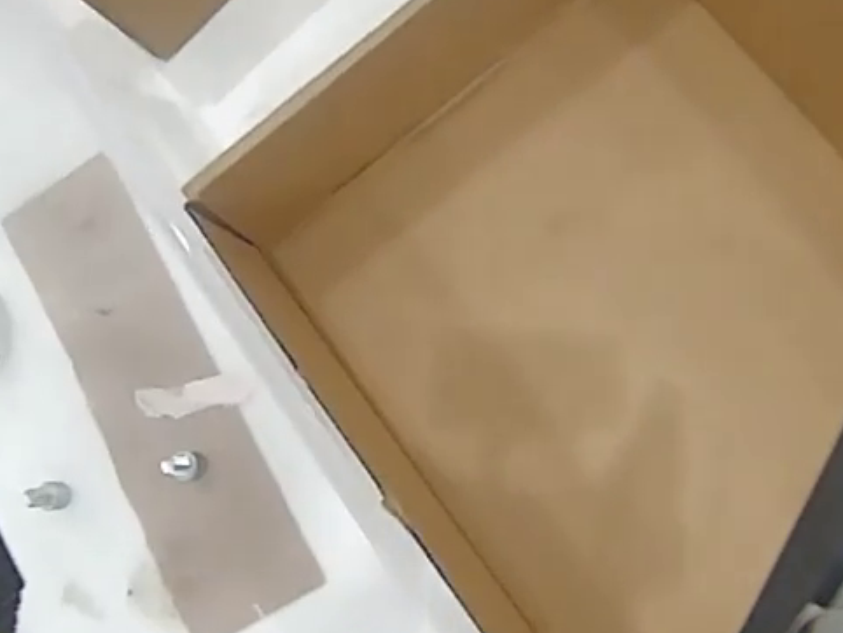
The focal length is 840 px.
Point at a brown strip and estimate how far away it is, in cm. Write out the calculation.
Location: (229, 549)
Endpoints: (43, 191), (261, 616)
Size in pixels = sqrt((261 - 43)^2 + (616 - 191)^2) = 478 px
Physical size ≈ 21.3 cm
Distance from the camera = focal length * physical size / size in pixels = 840 * 21.3 / 478 = 37.4 cm
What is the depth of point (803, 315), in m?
0.314
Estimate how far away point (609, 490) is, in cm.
31.9
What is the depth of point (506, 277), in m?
0.334
